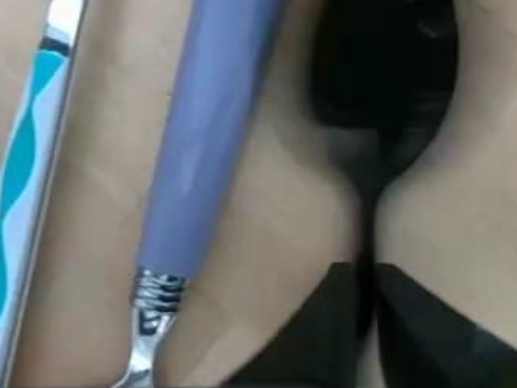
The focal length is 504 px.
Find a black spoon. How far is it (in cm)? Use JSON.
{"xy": [382, 31], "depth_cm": 10.1}
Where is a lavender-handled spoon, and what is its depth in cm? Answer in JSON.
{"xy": [219, 85], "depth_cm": 9.8}
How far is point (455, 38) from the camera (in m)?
0.101
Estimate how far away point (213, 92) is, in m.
0.098
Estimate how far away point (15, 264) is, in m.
0.103
